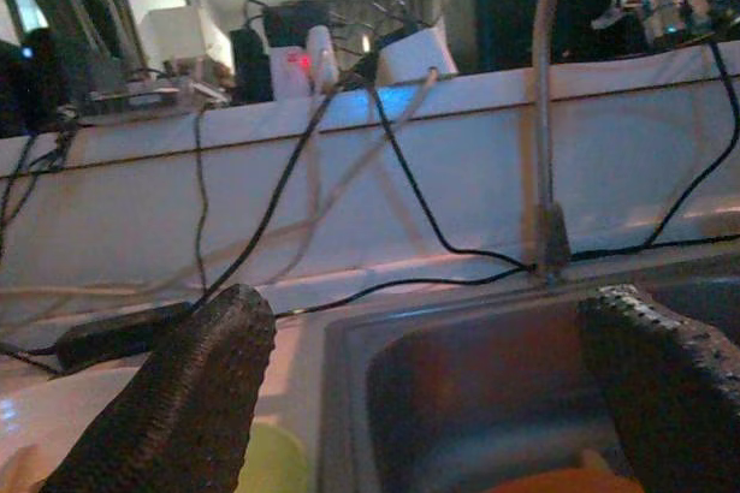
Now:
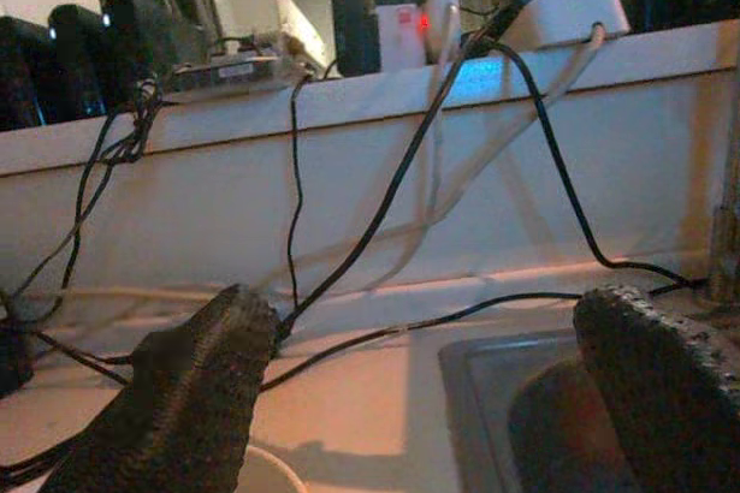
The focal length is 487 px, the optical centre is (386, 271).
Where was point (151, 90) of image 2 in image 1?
[70, 114]
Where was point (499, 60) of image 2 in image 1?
[365, 93]
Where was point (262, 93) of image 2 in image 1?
[170, 117]
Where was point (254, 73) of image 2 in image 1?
[161, 102]
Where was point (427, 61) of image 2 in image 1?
[310, 93]
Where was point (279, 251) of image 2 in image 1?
[189, 251]
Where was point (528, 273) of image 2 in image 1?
[401, 264]
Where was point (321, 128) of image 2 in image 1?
[222, 146]
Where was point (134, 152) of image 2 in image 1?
[56, 164]
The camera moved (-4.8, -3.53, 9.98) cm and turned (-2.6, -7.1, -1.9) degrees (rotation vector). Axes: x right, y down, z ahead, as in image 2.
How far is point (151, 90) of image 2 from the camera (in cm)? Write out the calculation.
Same point in image 1: (70, 114)
Lens distortion: small
Corrected for the turn = (70, 114) rotated by (2.6, 7.1, 1.9) degrees = (151, 92)
Parallax in y = 92 - 90 = 2 px, too small to triangulate
Estimated depth ≈ 37.8 cm
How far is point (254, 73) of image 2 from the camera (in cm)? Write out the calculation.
Same point in image 1: (161, 102)
Lens distortion: small
Corrected for the turn = (161, 102) rotated by (2.6, 7.1, 1.9) degrees = (233, 79)
Parallax in x = 233 - 254 = -21 px
Pixels from centre = 233 - 386 = -153 px
Depth = (focal length * move right - pixels from centre * move ahead) / parallax = (487 * (-4.8) - (-153) * 9.98) / (-21) = (-2337.6 - (-1526.94)) / (-21) = -810.66 / (-21) = 38.6 cm
